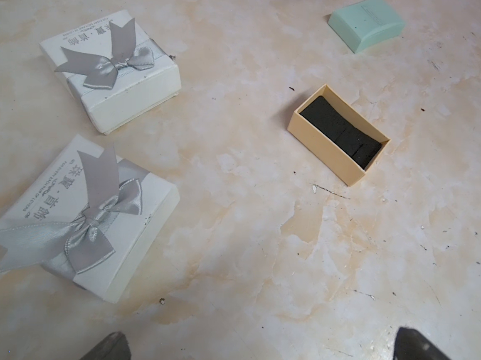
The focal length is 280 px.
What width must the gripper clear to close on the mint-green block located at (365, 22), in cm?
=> About 5.0 cm
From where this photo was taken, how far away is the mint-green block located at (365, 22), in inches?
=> About 12.6 in
